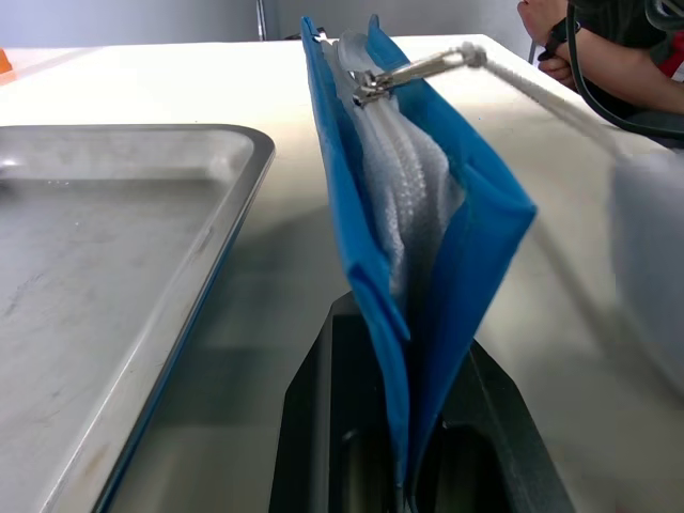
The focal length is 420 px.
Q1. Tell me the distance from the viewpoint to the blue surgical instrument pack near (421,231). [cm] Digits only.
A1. 6.8

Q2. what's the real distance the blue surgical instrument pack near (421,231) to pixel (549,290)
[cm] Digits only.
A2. 11.2

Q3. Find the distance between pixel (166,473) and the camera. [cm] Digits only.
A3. 10.6

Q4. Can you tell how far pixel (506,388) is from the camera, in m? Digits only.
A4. 0.065

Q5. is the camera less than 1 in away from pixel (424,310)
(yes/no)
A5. no

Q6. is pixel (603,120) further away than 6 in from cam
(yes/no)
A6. yes

